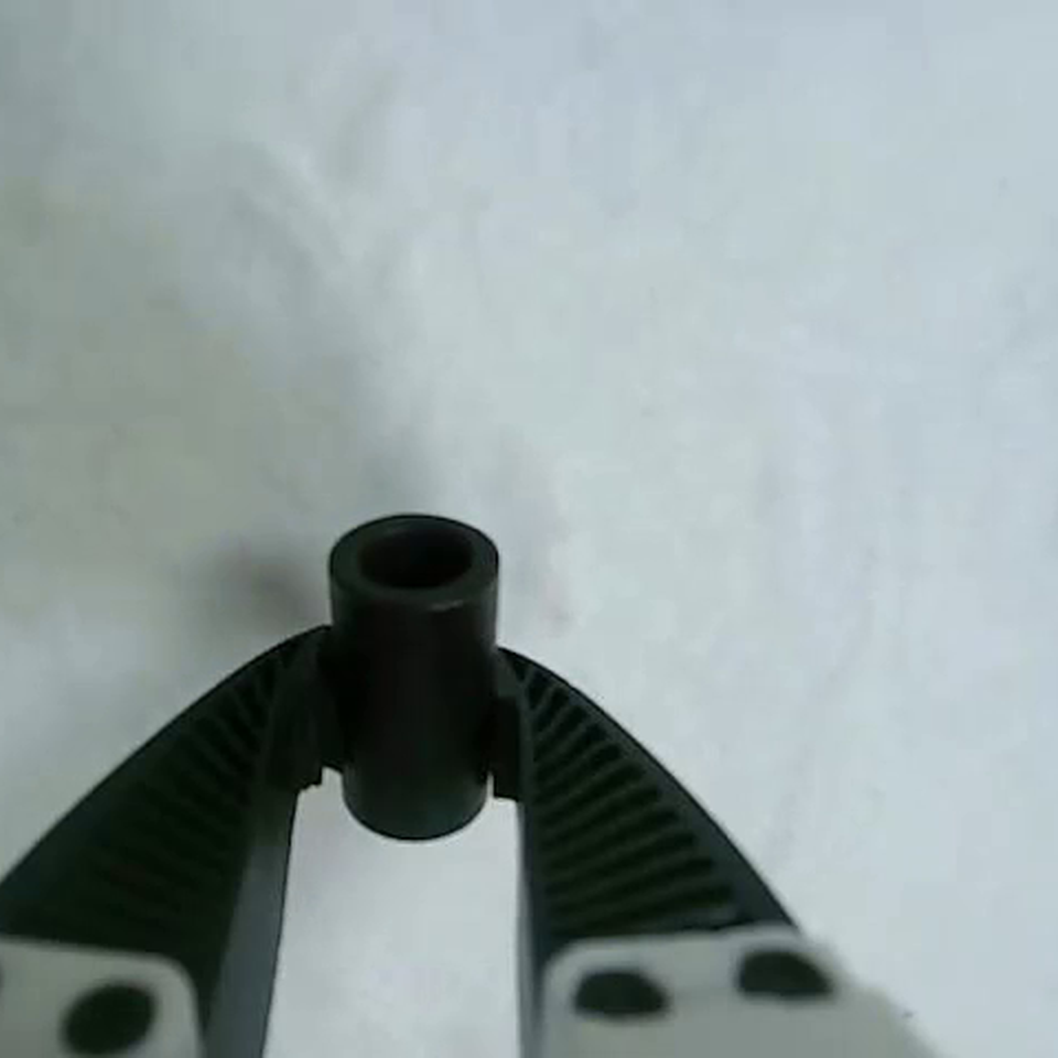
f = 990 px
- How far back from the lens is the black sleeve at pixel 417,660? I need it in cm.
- 11.3 centimeters
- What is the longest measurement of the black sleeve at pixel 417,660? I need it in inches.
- 1.6 inches
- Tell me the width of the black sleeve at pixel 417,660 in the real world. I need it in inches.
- 0.9 inches
